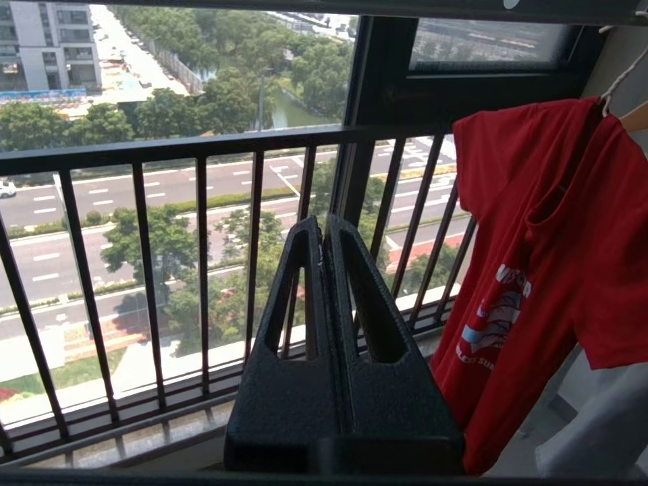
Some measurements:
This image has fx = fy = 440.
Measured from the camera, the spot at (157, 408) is 125 cm away.
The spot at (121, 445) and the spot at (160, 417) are 12 cm apart.
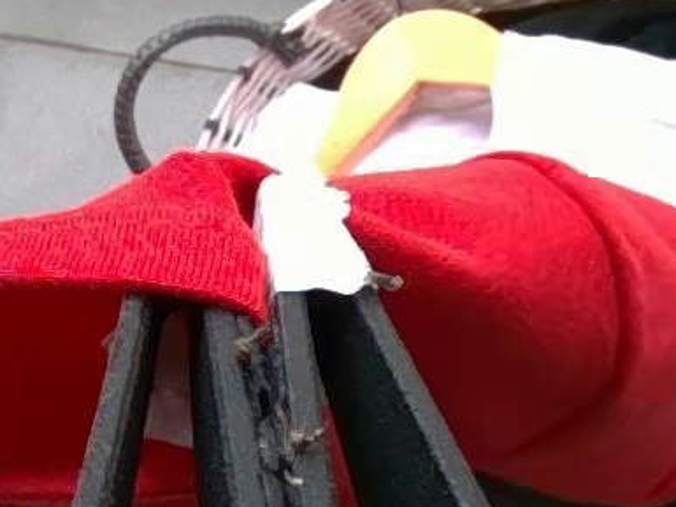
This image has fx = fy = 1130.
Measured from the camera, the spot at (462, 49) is 64 cm away.
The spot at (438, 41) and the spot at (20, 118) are 67 cm apart.
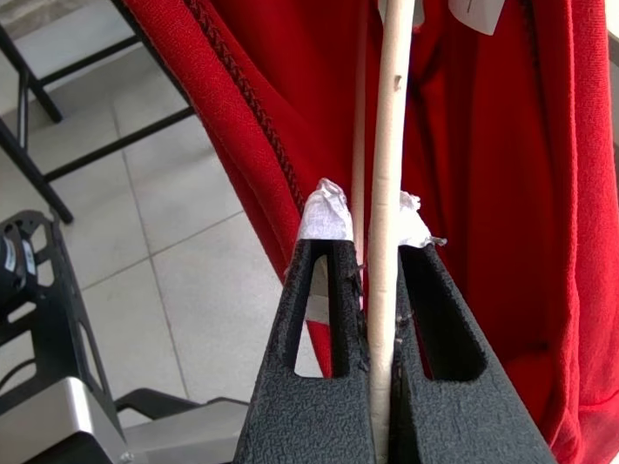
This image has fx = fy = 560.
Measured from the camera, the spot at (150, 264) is 119 cm away.
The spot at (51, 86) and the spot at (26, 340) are 117 cm apart.
